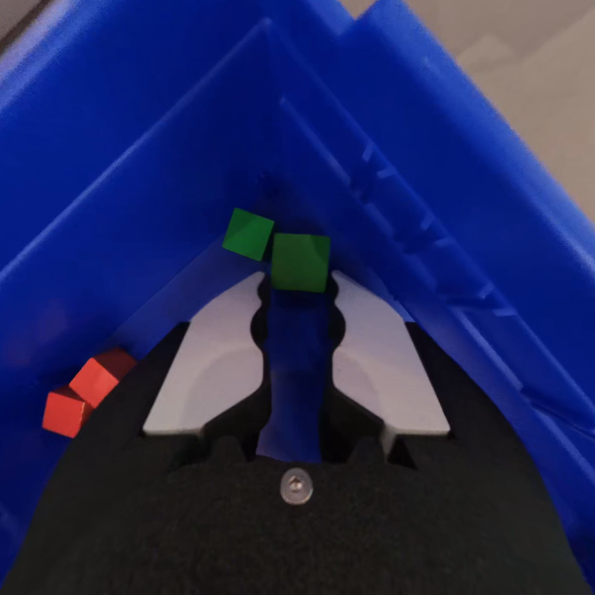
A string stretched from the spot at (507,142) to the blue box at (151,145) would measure 8.3cm.
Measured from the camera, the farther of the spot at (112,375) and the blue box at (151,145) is the spot at (112,375).
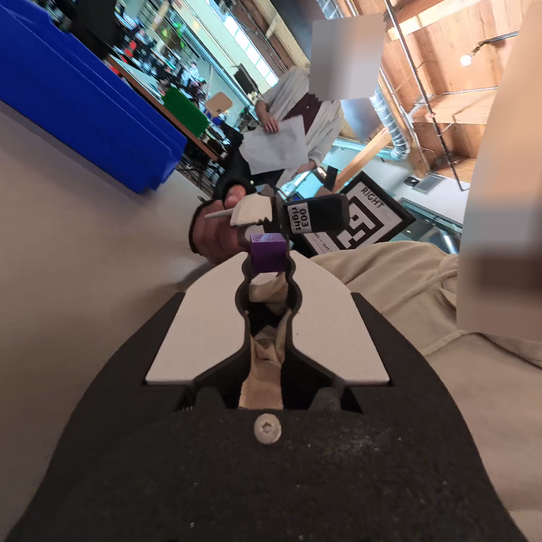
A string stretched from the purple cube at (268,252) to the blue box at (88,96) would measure 38.3cm.
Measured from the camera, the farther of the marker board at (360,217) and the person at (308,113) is the person.
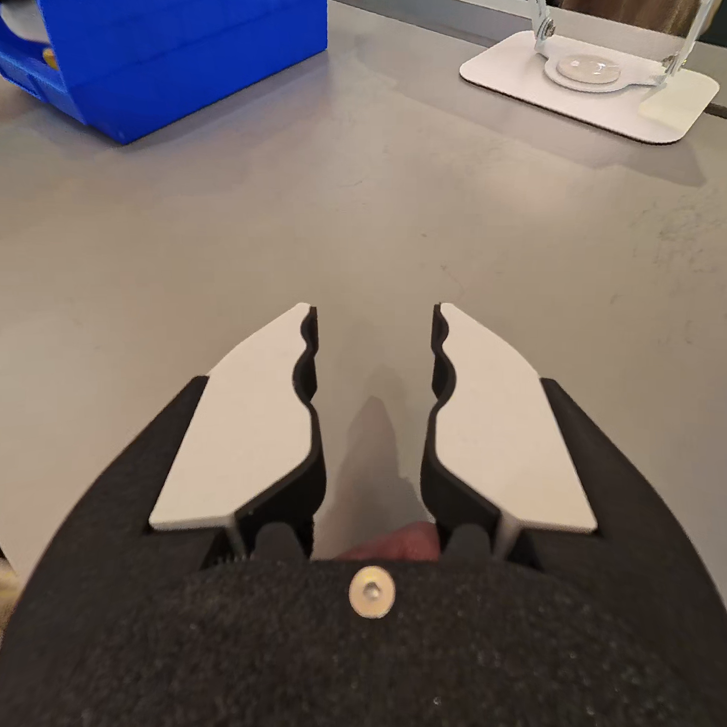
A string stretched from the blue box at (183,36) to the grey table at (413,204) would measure 24.0cm.
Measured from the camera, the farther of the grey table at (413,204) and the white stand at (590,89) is the white stand.
